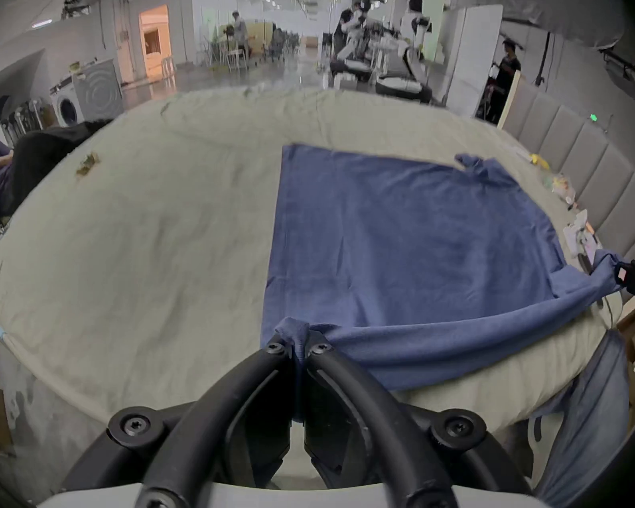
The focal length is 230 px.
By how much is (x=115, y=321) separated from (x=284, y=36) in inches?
267.01

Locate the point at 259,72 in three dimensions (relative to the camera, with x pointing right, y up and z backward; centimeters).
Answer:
(-108.4, 355.1, -340.1)

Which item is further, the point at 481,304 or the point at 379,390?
the point at 481,304

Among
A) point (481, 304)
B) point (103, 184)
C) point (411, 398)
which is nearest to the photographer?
point (411, 398)

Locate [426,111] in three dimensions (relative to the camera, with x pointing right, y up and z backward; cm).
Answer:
(49.1, 59.9, -78.7)

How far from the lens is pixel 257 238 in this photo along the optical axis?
0.918 feet

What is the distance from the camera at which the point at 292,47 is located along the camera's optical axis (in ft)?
13.885

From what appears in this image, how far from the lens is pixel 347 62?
2.859 meters

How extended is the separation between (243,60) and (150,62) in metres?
2.971

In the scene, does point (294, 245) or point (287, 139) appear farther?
point (287, 139)

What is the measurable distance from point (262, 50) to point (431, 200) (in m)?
6.566

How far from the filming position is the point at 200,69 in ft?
12.533

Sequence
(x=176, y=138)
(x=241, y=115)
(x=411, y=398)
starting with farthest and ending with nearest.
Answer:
(x=241, y=115), (x=176, y=138), (x=411, y=398)

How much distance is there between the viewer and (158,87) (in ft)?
10.025

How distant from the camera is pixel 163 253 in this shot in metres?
0.249

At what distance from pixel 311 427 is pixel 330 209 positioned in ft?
0.914

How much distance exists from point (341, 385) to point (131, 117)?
3.569ft

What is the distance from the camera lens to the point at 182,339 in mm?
192

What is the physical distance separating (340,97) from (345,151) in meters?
0.501

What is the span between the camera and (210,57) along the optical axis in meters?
3.956

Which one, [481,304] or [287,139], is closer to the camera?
[481,304]

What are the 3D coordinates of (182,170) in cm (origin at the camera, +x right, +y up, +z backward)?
(-25.5, 15.7, -36.1)

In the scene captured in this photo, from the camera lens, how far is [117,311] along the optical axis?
19.2 cm
